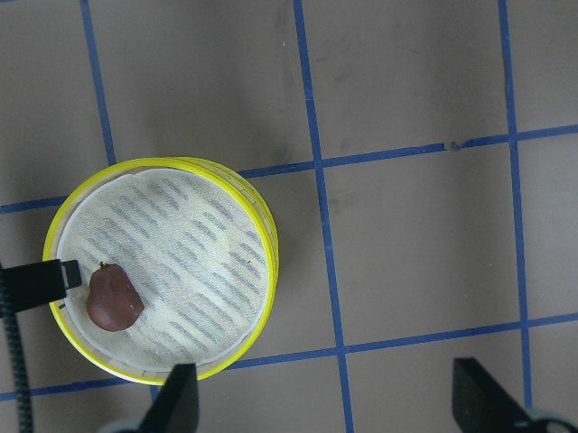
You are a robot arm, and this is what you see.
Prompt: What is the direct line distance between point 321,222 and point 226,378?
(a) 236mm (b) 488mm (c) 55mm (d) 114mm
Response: a

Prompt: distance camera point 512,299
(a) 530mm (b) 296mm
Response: a

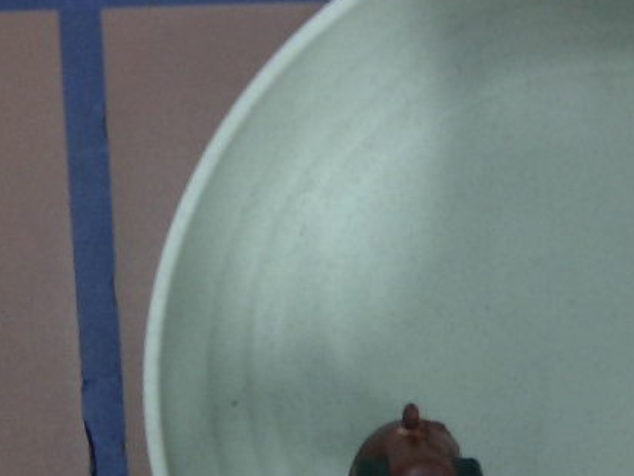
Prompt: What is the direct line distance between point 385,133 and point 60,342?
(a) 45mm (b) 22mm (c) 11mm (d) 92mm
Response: d

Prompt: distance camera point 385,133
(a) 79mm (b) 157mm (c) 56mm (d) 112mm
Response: b

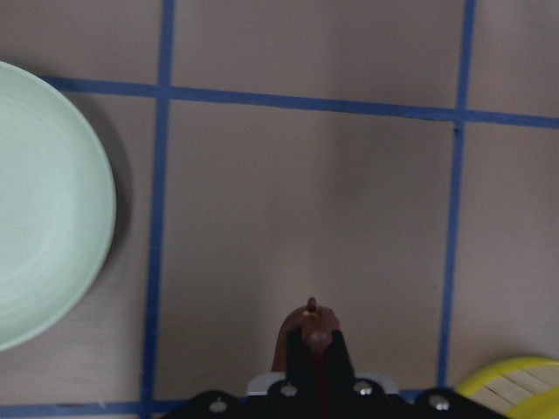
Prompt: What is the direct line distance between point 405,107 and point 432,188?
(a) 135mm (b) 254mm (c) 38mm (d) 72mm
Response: d

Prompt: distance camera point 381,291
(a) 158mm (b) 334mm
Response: b

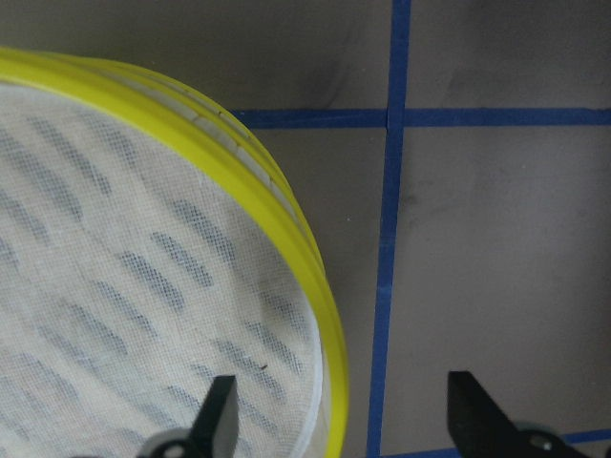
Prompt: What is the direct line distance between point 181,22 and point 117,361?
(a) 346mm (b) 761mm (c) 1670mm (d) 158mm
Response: d

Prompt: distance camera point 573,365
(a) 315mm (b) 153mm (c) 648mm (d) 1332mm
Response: a

